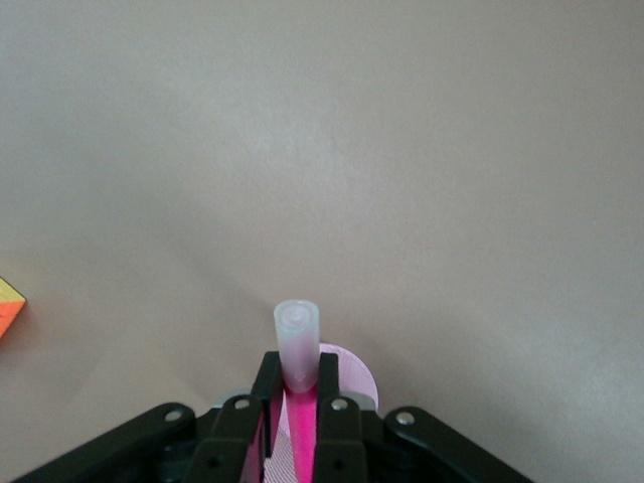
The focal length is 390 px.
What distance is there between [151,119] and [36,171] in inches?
4.22

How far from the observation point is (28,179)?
320mm

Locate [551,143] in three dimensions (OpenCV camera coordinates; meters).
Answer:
(0.163, -0.074, 0.278)

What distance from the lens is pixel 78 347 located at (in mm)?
312

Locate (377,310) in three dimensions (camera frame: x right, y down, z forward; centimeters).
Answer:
(3.9, 4.8, 28.8)

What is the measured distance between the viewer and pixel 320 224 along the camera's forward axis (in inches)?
11.59

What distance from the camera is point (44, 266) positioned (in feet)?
1.038

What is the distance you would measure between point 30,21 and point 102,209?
17.0cm

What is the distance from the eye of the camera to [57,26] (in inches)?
12.60

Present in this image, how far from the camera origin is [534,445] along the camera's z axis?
0.901ft

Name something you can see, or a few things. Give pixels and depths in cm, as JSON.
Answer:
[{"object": "pink marker", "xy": [299, 432], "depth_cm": 16.7}]

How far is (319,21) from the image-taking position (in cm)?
29.8

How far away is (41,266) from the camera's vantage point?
317 mm

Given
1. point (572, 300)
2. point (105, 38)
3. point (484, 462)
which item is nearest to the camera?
point (484, 462)

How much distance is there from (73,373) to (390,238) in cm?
27.5

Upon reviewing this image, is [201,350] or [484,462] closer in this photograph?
[484,462]

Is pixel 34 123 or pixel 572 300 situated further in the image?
pixel 34 123

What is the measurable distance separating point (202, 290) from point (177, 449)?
0.671 feet
